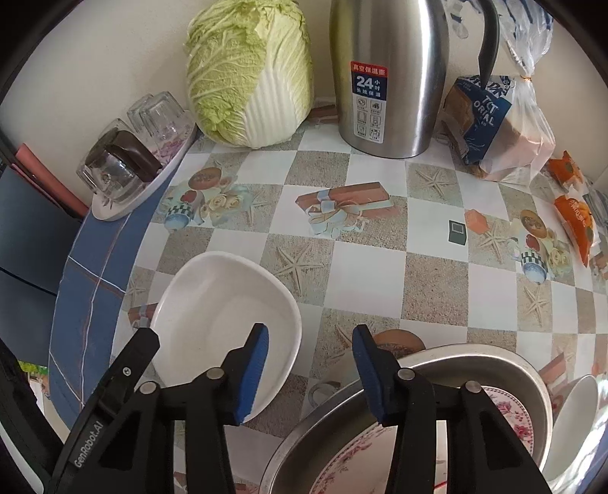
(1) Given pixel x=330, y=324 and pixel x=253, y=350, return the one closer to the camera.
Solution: Pixel x=253, y=350
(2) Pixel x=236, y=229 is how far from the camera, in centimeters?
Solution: 23.5 centimeters
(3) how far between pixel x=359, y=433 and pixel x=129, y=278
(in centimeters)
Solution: 30.5 centimeters
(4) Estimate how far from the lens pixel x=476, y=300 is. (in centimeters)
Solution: 17.4 centimeters
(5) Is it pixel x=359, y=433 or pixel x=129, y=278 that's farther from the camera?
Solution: Pixel x=129, y=278
